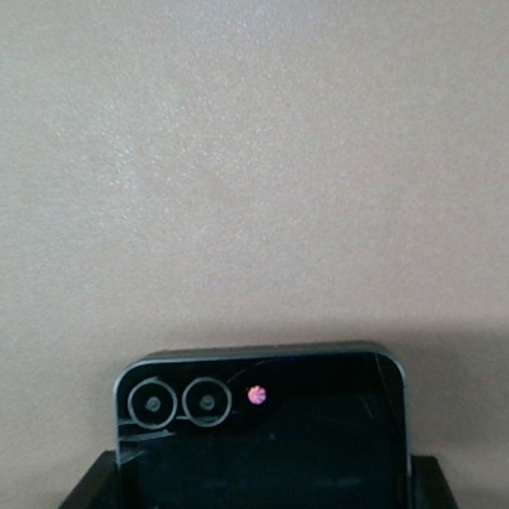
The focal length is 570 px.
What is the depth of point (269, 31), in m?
0.153
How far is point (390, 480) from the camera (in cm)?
13.9
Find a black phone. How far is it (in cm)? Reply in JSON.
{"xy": [264, 458], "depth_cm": 13.9}
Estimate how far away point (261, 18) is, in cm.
15.4
